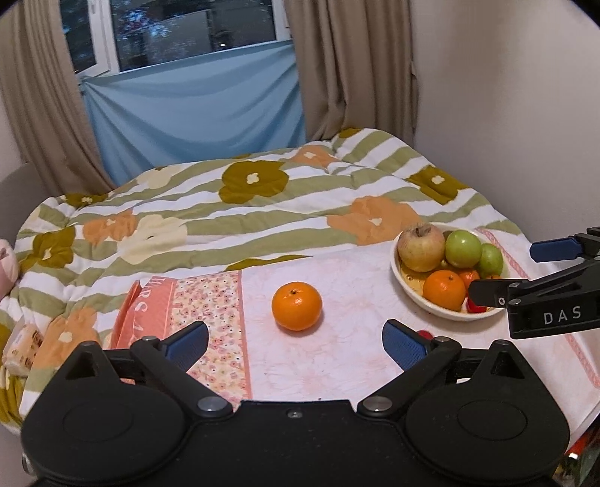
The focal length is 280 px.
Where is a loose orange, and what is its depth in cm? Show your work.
Position in the image: (296, 306)
Edges: (271, 306), (322, 306)
Apparent span = 322 − 271 = 51 px
Actual span ≈ 6.0 cm
Depth = focal length × actual span ÷ apparent span = 280 × 6.0 ÷ 51 = 32.9 cm
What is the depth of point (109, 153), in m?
1.214
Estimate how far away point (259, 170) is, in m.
0.986
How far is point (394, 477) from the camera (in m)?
0.038
